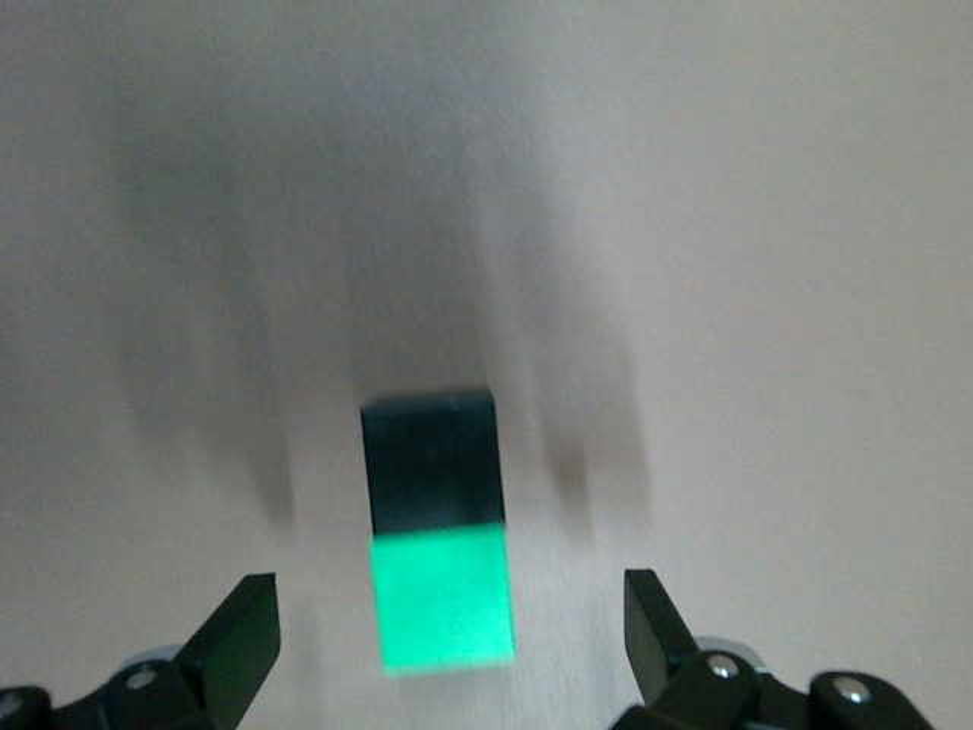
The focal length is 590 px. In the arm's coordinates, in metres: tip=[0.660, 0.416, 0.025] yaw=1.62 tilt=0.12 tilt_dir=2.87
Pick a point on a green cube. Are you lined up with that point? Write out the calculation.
Green cube: at (443, 598)
Going straight down, the gripper lands at: (451, 581)
Offset right in the picture ~ -0.002 m
Offset up in the picture ~ 0.004 m
Picture right, in the arm's axes = (cos(yaw), sin(yaw)) = (cos(1.62), sin(1.62)) = (-0.049, 0.999)
Picture up, in the arm's axes = (-sin(yaw), cos(yaw)) = (-0.999, -0.049)
Move = offset right * picture right + offset up * picture up = -0.002 * (-0.049, 0.999) + 0.004 * (-0.999, -0.049) = (-0.004, -0.002) m
New position = tip + move = (0.660, 0.416) + (-0.004, -0.002) = (0.656, 0.414) m
Distance to move = sqrt((-0.004)**2 + (-0.002)**2) = 0.004 m
Lined up (within 0.02 m)? 0.004 < 0.02, so yes
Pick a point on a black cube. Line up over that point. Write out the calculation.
Black cube: at (434, 458)
Going straight down, the gripper lands at: (451, 581)
Offset right in the picture ~ -0.003 m
Offset up in the picture ~ 0.037 m
Picture right, in the arm's axes = (cos(yaw), sin(yaw)) = (cos(1.62), sin(1.62)) = (-0.049, 0.999)
Picture up, in the arm's axes = (-sin(yaw), cos(yaw)) = (-0.999, -0.049)
Move = offset right * picture right + offset up * picture up = -0.003 * (-0.049, 0.999) + 0.037 * (-0.999, -0.049) = (-0.037, -0.005) m
New position = tip + move = (0.660, 0.416) + (-0.037, -0.005) = (0.623, 0.411) m
Distance to move = sqrt((-0.037)**2 + (-0.005)**2) = 0.037 m
Lined up to begin with (within 0.02 m)? 0.037 >= 0.02, so no
